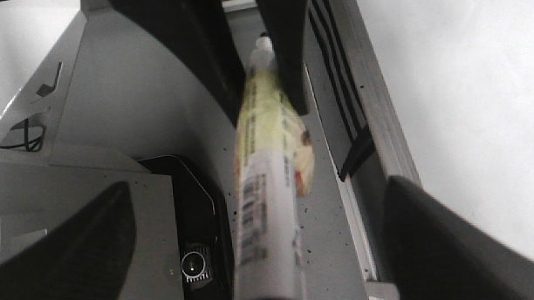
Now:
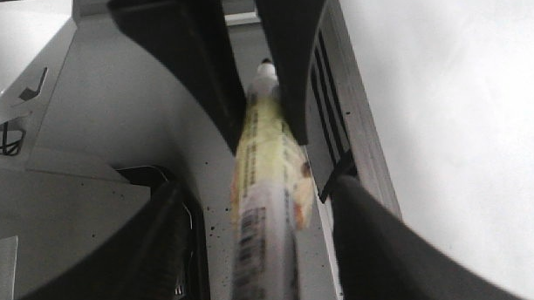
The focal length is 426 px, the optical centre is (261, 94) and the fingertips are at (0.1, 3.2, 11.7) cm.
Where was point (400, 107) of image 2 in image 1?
[414, 77]
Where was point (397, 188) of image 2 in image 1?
[415, 158]
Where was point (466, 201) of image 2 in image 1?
[487, 167]
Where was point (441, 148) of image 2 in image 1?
[459, 115]
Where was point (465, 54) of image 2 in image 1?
[479, 17]
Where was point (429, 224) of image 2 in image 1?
[451, 192]
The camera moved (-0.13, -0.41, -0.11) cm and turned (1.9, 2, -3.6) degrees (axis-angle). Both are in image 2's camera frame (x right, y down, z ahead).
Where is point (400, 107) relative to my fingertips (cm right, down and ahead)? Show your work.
Same point in image 1: (414, 77)
Lens distortion: small
Without the rotation = (414, 77) rotated by (-1.9, -2, 3.6) degrees = (398, 100)
Disparity in y = 100 − 107 = -7 px, too small to triangulate
Depth by eye ≈ 26.6 cm
Right of the camera = (x − centre x) × depth / focal length = (400 − 261) × 26.6 / 426 = 8.7 cm
Down from the camera = (y − centre y) × depth / focal length = (107 − 94) × 26.6 / 426 = 0.8 cm
Offset = (right, down, depth) − fingertips = (8.7, 0.8, 26.6) − (0.1, 3.2, 11.7) = (8.6, -2.4, 14.9) cm
Would the fingertips close on that exact spot? no
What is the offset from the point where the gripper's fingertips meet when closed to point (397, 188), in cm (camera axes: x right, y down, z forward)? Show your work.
Same point in image 1: (415, 158)
Lens distortion: small
Without the rotation = (415, 158) rotated by (-1.9, -2, 3.6) degrees = (395, 181)
Disparity in y = 181 − 188 = -7 px, too small to triangulate
Depth by eye ≈ 25.8 cm
Right of the camera = (x − centre x) × depth / focal length = (397 − 261) × 25.8 / 426 = 8.2 cm
Down from the camera = (y − centre y) × depth / focal length = (188 − 94) × 25.8 / 426 = 5.7 cm
Offset = (right, down, depth) − fingertips = (8.2, 5.7, 25.8) − (0.1, 3.2, 11.7) = (8.1, 2.5, 14.1) cm
Would the fingertips close on that exact spot? no
